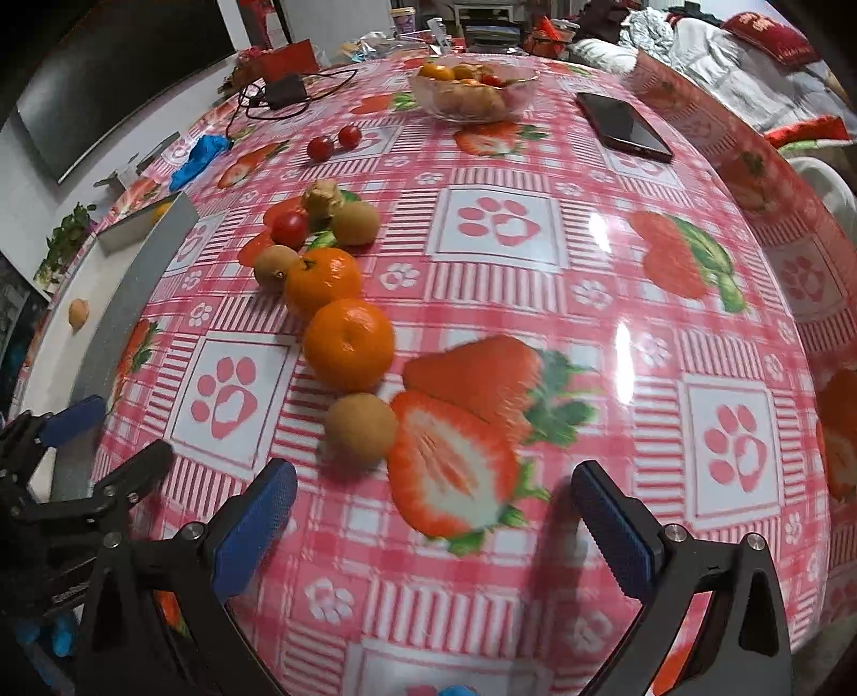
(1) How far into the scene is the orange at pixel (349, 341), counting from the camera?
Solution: 112 mm
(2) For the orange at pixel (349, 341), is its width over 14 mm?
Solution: yes
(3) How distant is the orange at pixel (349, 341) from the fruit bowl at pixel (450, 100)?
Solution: 247 mm
